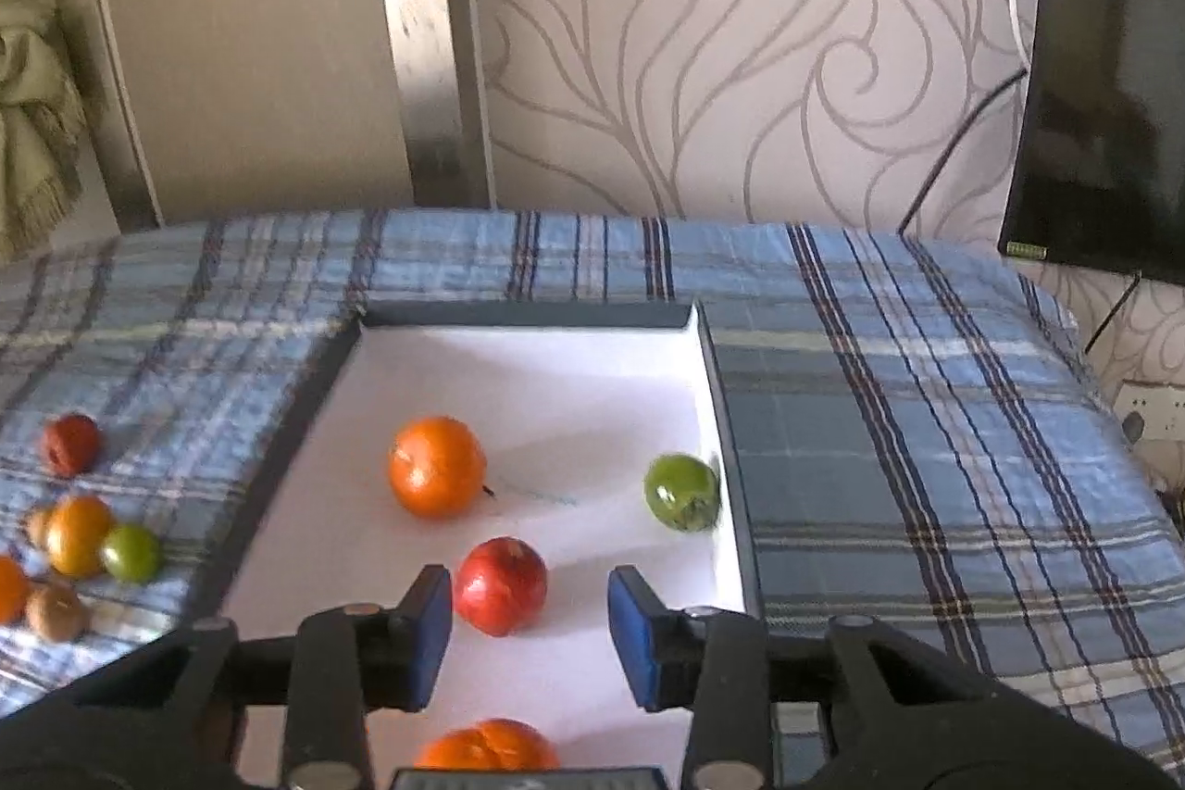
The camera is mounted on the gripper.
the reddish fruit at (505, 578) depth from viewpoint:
21.7 centimeters
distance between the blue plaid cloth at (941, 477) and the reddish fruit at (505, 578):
20.1 centimeters
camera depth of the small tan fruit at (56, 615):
22.5 centimeters
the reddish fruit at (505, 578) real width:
3.0 centimeters
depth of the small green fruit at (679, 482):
24.8 centimeters
